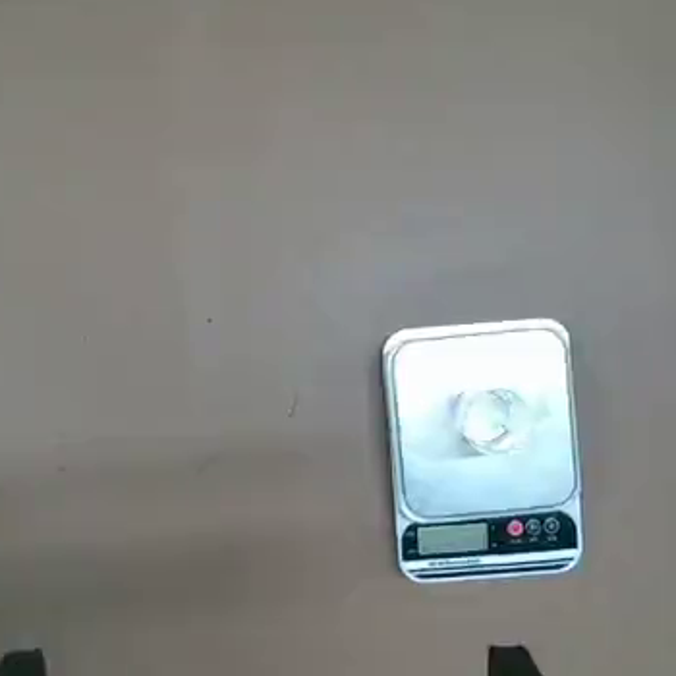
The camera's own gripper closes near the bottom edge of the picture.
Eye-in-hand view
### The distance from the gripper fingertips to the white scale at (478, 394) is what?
Around 44.8 cm to the white scale at (478, 394).

